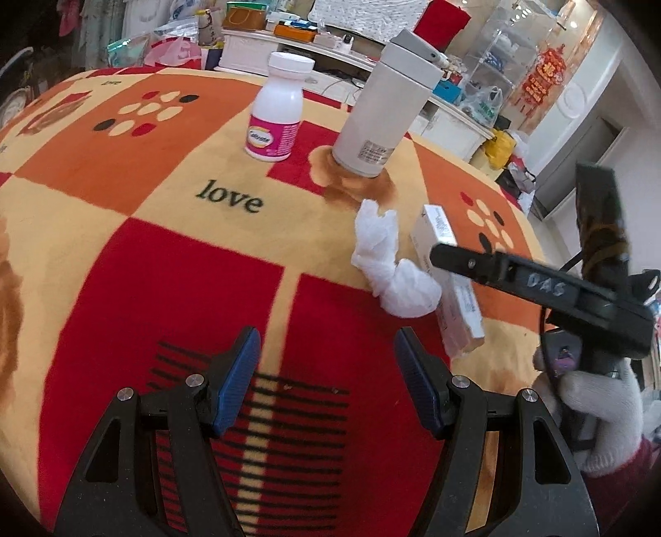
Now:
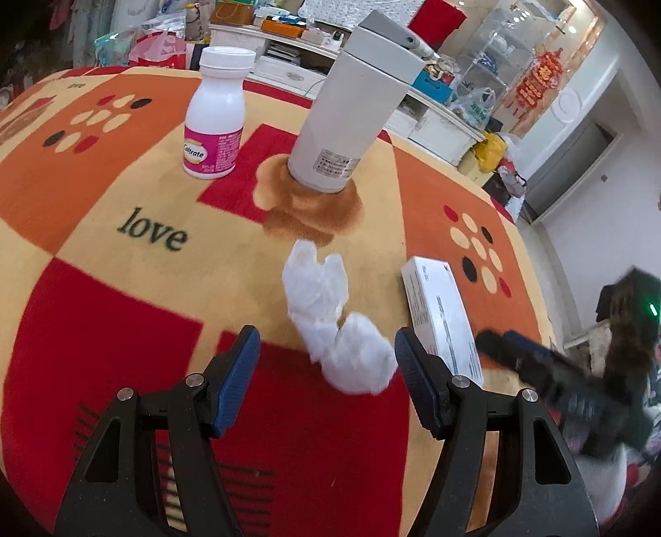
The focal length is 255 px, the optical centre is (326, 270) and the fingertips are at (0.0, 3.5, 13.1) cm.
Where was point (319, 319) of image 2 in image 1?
[382, 258]
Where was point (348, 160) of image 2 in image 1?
[385, 149]
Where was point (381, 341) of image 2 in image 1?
[428, 277]
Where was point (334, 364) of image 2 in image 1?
[394, 293]
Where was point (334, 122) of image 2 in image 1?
[375, 120]
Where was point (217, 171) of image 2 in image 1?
[278, 155]
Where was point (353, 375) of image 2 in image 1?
[409, 301]
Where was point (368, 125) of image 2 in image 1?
[402, 123]
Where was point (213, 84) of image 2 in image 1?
[281, 82]
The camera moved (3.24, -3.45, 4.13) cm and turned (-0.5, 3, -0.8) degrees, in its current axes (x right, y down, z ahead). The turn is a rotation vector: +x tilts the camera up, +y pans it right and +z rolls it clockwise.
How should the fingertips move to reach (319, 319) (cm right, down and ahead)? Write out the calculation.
Same point in image 1: (382, 258)
Lens distortion: small
Corrected for the turn = (382, 258) rotated by (0.5, -3, 0.8) degrees = (368, 257)
Shift in y = 257 − 319 = -62 px
Pixels from centre = 257 − 270 = -13 px
Depth = (focal length × move down − pixels from centre × move ahead) / shift = (255 × (-3.45) − (-13) × 4.13) / (-62) = (-879.75 − (-53.69)) / (-62) = -826.06 / (-62) = 13.3 cm
Right of the camera = (x − centre x) × depth / focal length = (319 − 326) × 13.3 / 255 = -0.4 cm
Down from the camera = (y − centre y) × depth / focal length = (319 − 270) × 13.3 / 255 = 2.6 cm
From the fingertips = (right, down, depth) − fingertips = (-0.4, 2.6, 13.3) − (0.0, 3.5, 13.1) = (-0.4, -0.9, 0.2) cm
Between the fingers? yes
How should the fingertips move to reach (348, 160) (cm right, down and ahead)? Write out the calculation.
Same point in image 1: (385, 149)
Lens distortion: too large to triangulate
Depth ≈ 20.5 cm
Right of the camera ≈ 1.9 cm
Down from the camera ≈ -9.5 cm
From the fingertips = (right, down, depth) − fingertips = (1.9, -9.5, 20.5) − (0.0, 3.5, 13.1) = (1.9, -13.0, 7.4) cm
Between the fingers? no
